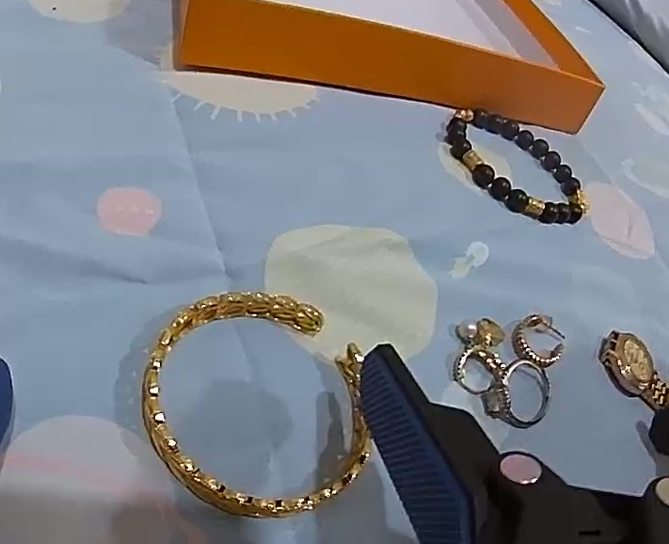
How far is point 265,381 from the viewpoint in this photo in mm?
144

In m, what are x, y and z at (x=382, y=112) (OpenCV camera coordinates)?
(0.021, -0.063, 0.228)

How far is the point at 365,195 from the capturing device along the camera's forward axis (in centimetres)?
19.6

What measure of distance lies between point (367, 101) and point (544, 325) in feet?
0.371

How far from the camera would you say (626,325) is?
206 mm

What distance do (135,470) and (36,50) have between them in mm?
161

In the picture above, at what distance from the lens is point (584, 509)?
0.262ft

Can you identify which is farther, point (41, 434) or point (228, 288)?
point (228, 288)

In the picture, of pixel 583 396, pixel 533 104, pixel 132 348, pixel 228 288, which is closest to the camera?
pixel 132 348

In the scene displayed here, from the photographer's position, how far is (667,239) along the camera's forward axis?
0.838 feet

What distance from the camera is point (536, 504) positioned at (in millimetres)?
76

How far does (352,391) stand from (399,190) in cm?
8.1

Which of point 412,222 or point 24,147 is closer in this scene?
point 24,147

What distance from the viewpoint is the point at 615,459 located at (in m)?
0.167

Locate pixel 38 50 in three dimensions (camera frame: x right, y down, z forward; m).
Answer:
(-0.110, -0.084, 0.186)

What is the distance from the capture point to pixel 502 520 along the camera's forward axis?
78mm

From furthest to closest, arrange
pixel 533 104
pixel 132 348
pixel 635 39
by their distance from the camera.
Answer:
pixel 635 39 → pixel 533 104 → pixel 132 348

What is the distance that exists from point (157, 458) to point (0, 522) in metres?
0.038

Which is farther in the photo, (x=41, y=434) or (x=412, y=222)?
(x=412, y=222)

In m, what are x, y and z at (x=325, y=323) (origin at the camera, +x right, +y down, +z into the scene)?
(-0.002, 0.014, 0.160)

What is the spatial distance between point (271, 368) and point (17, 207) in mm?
85

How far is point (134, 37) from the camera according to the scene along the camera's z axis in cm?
21.0

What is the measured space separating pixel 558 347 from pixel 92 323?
0.142 metres
